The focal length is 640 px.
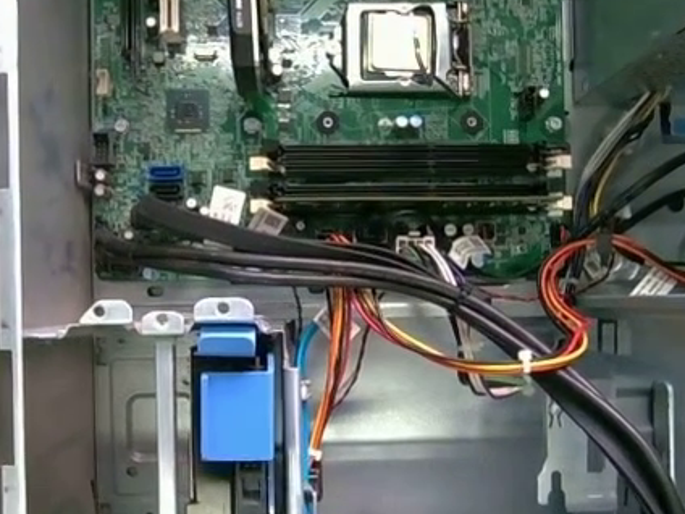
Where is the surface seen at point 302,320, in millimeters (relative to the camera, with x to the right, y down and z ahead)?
(-18, 28, 280)

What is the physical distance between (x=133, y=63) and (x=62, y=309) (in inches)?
5.27

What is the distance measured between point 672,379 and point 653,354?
16mm

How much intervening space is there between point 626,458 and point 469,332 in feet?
0.261

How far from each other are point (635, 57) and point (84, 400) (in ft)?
0.995

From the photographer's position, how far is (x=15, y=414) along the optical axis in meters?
0.166

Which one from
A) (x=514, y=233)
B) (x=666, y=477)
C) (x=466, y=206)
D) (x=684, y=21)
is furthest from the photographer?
(x=514, y=233)

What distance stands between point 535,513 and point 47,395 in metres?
0.258

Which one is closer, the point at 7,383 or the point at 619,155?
the point at 7,383

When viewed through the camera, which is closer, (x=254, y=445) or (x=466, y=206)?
(x=254, y=445)

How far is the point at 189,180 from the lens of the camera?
1.062 ft

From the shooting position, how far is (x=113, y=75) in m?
0.325

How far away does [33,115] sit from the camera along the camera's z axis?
24.3cm

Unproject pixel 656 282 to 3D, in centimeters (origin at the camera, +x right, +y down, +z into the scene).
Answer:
(14.5, 1.2, 30.4)

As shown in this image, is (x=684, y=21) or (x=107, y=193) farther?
(x=107, y=193)

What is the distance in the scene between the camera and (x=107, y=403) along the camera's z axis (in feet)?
1.060

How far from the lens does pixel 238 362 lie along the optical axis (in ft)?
0.612

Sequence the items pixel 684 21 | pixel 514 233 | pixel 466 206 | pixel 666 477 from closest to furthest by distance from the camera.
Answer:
pixel 666 477
pixel 684 21
pixel 466 206
pixel 514 233

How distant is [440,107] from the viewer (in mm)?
341

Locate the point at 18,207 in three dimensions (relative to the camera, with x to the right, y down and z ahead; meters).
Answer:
(-0.088, -0.014, 0.169)

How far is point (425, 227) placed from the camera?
31.9 centimetres

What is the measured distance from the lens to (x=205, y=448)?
0.179m

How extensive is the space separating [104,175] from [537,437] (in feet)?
0.876
